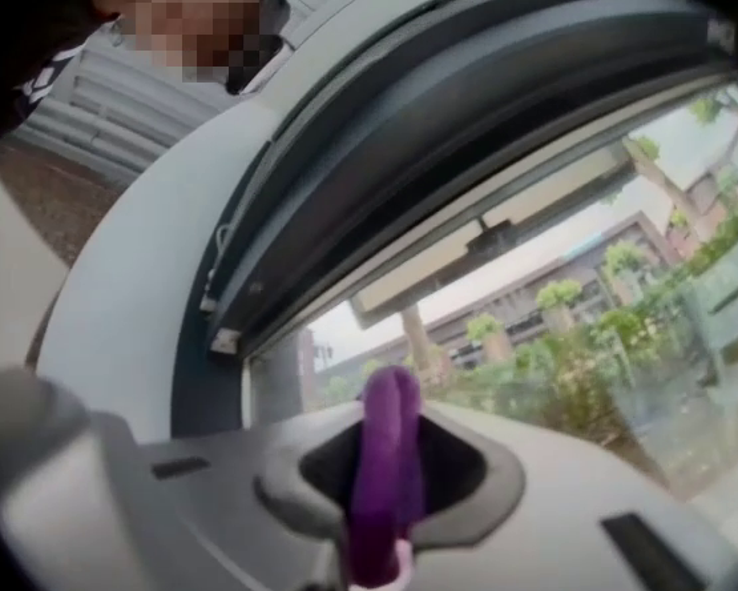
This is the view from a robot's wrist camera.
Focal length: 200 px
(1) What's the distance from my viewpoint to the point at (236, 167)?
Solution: About 0.557 m.
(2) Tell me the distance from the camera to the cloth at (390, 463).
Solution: About 0.069 m.
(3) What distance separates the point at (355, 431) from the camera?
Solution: About 0.078 m.
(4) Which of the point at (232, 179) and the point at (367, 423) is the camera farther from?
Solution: The point at (232, 179).
